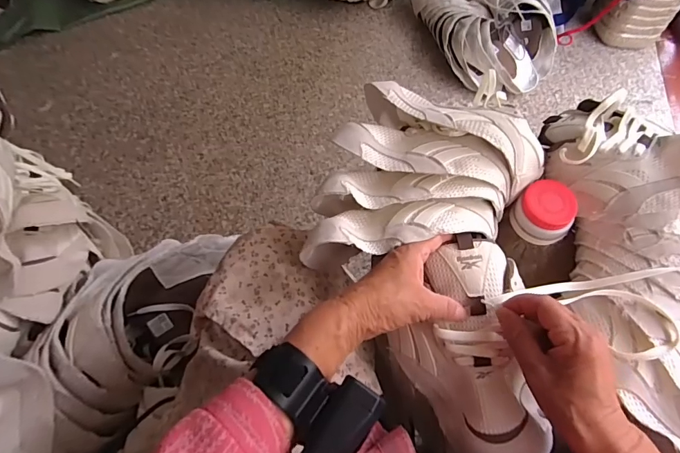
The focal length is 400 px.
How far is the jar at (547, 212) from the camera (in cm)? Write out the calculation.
Edges: (509, 212), (577, 212)
Actual size ≈ 7.7 cm
Size in the image = 577 - 509 = 68 px
Depth = focal length * actual size / size in the image = 400 * 7.7 / 68 = 45.3 cm
